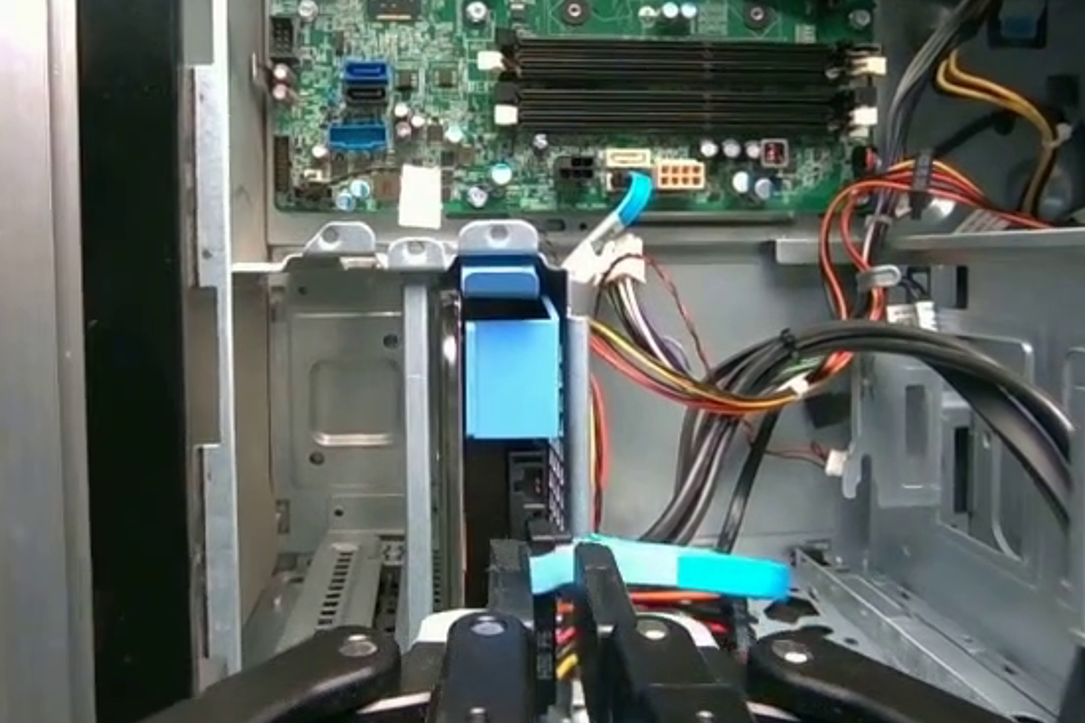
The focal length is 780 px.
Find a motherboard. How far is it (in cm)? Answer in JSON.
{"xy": [522, 16], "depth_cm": 31.2}
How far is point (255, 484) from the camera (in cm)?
28.8
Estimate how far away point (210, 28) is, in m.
0.157
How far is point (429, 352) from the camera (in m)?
0.178
